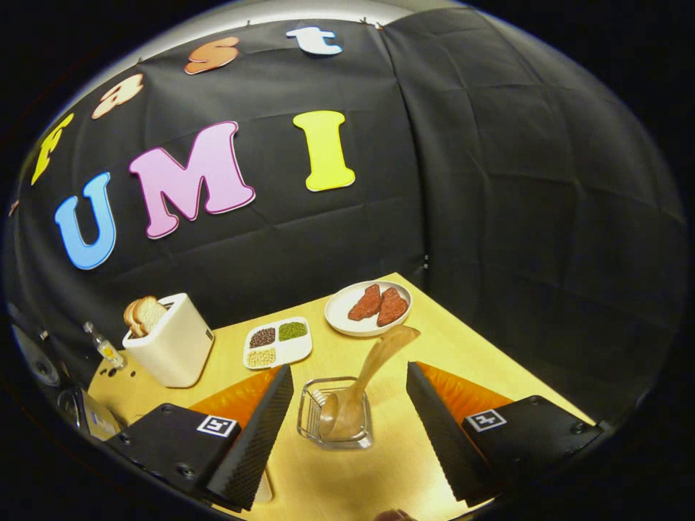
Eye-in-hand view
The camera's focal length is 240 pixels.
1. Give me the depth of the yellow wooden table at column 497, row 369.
0.281 meters
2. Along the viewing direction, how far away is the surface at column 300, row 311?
0.589 meters
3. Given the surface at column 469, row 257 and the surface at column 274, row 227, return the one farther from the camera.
The surface at column 469, row 257
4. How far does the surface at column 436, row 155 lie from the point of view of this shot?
0.740 meters
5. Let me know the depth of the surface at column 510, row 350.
0.668 meters
